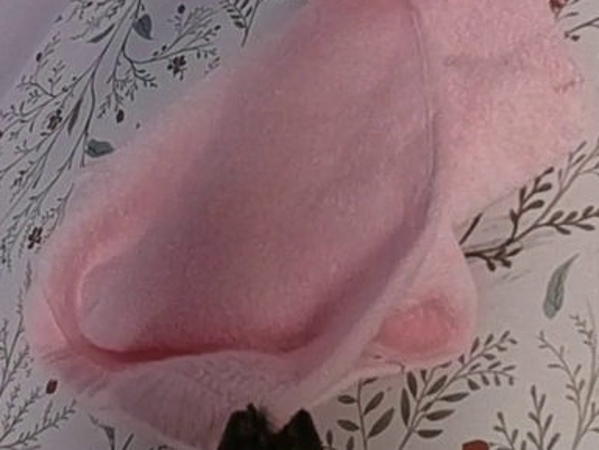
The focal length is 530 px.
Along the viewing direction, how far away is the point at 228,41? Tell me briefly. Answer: Roughly 29.1 centimetres.
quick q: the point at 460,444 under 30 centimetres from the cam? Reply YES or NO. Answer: YES
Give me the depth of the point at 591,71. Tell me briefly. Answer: 19.4 centimetres or so.
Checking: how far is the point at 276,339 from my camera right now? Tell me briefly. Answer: 16.3 centimetres.
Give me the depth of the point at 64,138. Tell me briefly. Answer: Somewhere near 32.4 centimetres.
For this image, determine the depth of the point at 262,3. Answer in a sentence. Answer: It's about 29.1 centimetres away.
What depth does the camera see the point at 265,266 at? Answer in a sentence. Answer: It's 16.9 centimetres away.
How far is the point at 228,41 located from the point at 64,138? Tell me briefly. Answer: roughly 12.9 centimetres
